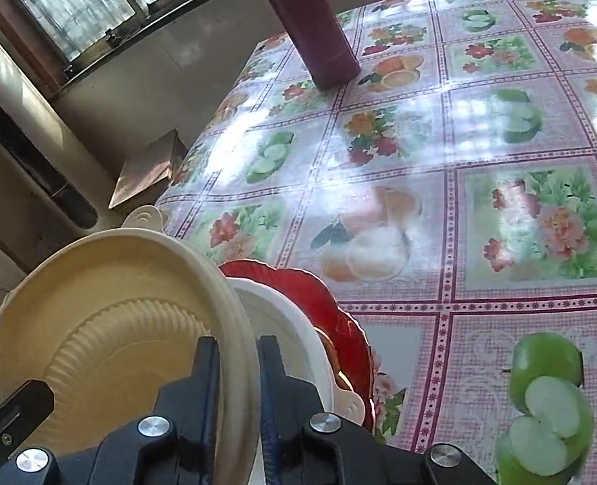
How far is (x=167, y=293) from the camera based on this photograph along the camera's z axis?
171mm

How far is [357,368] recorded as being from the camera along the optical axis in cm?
16.8

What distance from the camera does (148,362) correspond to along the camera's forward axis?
17.2 cm

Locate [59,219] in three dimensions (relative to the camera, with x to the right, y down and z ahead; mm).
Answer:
(-1226, -122, 1793)

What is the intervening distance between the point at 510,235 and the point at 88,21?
205.0 cm

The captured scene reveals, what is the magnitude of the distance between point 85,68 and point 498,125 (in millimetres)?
1990

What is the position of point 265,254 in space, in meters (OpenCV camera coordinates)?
(-0.026, 0.009, 0.314)

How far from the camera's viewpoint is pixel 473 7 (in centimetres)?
47.8

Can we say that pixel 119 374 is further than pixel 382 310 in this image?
No

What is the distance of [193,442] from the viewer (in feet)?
0.252

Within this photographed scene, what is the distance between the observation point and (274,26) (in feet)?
4.301

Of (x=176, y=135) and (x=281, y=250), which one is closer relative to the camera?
(x=281, y=250)

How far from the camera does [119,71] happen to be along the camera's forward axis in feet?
5.138

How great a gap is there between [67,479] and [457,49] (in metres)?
0.513

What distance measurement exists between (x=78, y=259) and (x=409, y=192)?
23.2 cm

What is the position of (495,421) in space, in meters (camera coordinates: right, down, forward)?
(0.100, 0.085, 0.163)

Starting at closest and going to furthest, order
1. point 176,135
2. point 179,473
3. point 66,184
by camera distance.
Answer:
point 179,473, point 176,135, point 66,184

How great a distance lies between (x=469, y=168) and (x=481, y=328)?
0.134m

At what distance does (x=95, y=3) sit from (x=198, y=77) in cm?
67.6

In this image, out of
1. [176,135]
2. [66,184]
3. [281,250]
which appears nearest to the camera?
[281,250]

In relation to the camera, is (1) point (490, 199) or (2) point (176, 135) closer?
(1) point (490, 199)

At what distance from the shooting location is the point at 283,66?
0.581 meters

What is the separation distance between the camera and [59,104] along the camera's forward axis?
1739 mm
